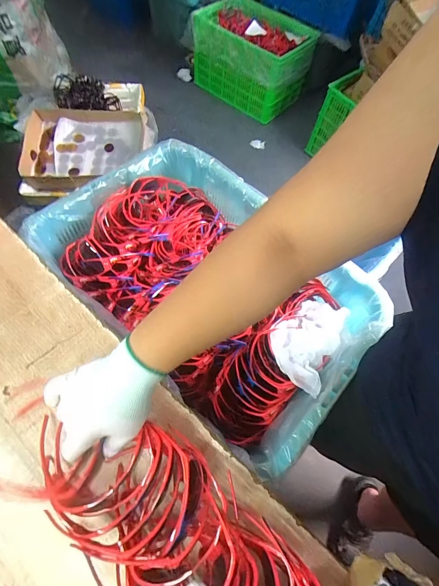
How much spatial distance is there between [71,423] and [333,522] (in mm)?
1127

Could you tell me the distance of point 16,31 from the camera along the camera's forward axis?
4.101 feet

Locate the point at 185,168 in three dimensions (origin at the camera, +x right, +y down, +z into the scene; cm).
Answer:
(-8.6, -31.4, 76.9)

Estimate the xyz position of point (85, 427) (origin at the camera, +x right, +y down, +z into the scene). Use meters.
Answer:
(-0.140, 0.140, 0.319)

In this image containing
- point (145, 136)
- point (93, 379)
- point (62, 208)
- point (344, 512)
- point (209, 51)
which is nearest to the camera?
point (93, 379)

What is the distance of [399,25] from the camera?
1.432 metres

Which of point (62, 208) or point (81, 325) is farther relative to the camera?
point (62, 208)

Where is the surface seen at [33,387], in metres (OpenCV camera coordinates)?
(-0.268, 0.135, 0.439)

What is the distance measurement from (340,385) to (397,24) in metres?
1.791

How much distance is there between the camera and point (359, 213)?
9.62 inches

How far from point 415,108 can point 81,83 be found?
1482 mm

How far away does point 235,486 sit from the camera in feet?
1.352

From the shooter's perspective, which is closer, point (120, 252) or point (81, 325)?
point (81, 325)

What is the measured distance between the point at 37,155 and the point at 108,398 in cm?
111.3

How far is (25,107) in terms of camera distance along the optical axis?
136.5cm

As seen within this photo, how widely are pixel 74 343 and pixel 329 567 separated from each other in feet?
1.508

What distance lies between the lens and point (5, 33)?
122.6 centimetres

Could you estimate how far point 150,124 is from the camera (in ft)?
4.581

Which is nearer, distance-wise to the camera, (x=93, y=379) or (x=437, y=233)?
(x=437, y=233)

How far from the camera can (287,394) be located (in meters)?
0.589

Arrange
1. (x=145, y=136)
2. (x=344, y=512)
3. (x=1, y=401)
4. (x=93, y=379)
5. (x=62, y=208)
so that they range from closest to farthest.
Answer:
(x=93, y=379) < (x=1, y=401) < (x=62, y=208) < (x=344, y=512) < (x=145, y=136)

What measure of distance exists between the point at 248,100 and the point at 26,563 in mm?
2417

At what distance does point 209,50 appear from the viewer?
6.710ft
